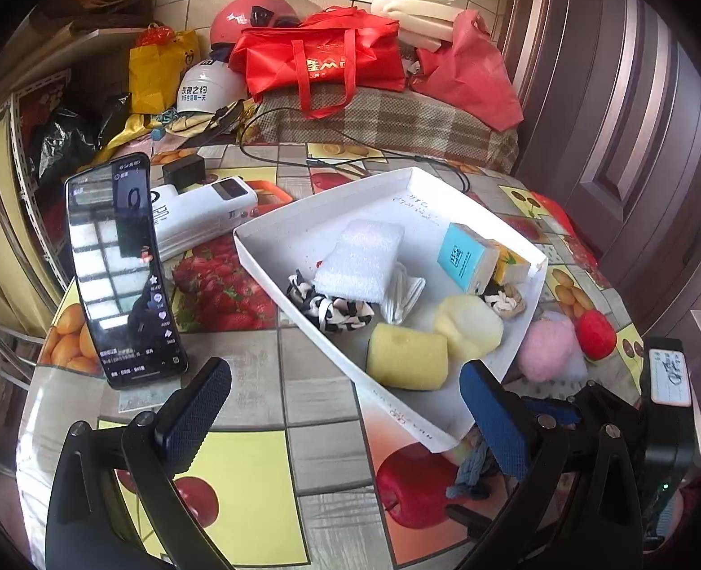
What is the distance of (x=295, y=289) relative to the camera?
20.9 centimetres

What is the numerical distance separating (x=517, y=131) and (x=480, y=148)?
0.22m

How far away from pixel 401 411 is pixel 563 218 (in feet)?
2.96

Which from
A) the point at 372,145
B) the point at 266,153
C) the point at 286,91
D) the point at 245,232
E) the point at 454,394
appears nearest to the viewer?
the point at 454,394

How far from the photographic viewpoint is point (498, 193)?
0.51 metres

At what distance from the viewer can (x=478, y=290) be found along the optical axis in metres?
0.25

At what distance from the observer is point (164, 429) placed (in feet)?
0.19

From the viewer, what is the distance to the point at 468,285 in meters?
0.25

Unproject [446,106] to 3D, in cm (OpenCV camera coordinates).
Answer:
(25.0, -46.2, 57.9)

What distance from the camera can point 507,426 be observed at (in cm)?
6.7

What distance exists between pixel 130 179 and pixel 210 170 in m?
0.31

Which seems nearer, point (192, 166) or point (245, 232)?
point (245, 232)

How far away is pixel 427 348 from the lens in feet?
0.65

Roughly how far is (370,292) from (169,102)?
0.80 meters

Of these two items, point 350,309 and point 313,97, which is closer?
point 350,309

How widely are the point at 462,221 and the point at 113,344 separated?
0.43 meters

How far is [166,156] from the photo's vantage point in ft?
1.36

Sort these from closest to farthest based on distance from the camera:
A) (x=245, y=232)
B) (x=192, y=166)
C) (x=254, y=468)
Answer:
(x=254, y=468), (x=245, y=232), (x=192, y=166)

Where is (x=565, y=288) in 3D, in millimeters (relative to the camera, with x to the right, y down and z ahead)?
(343, 4, 344)

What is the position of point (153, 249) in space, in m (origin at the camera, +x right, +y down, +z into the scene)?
(-0.129, -0.023, 0.148)

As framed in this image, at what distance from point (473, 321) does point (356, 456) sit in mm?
150

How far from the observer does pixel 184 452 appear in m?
0.06

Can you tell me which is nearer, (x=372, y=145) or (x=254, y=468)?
(x=254, y=468)
